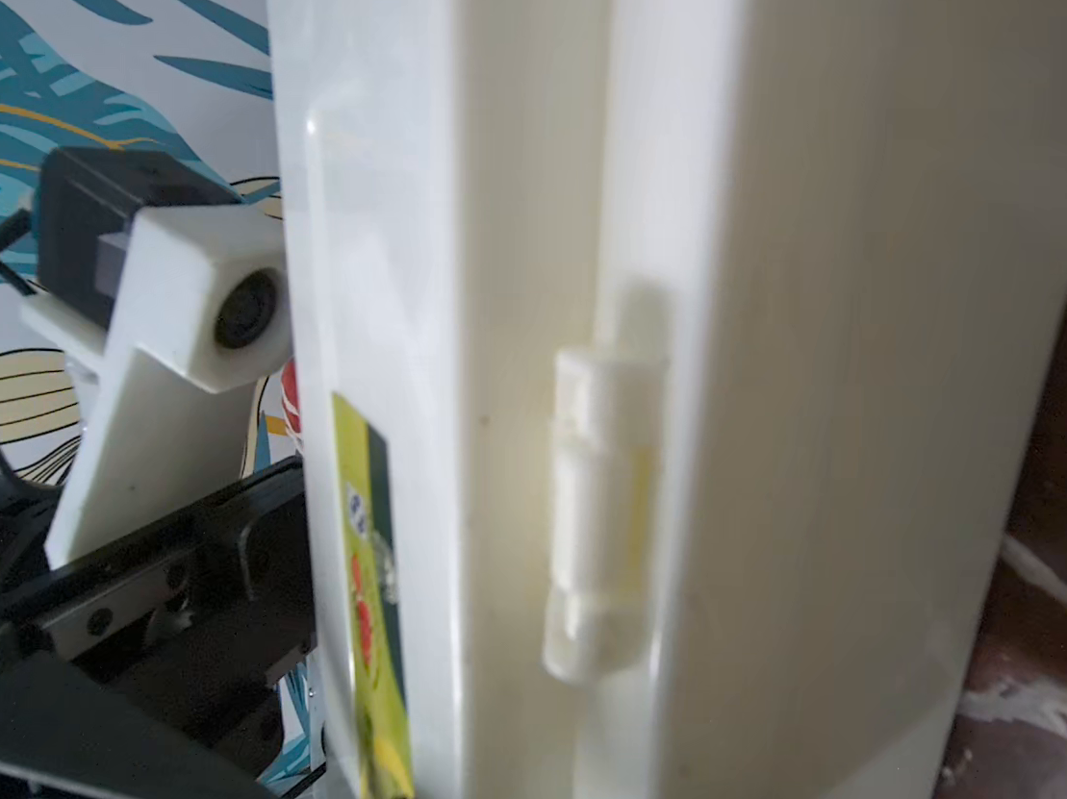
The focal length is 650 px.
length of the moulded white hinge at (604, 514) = 1.2 inches
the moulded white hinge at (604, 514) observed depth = 2.5 inches
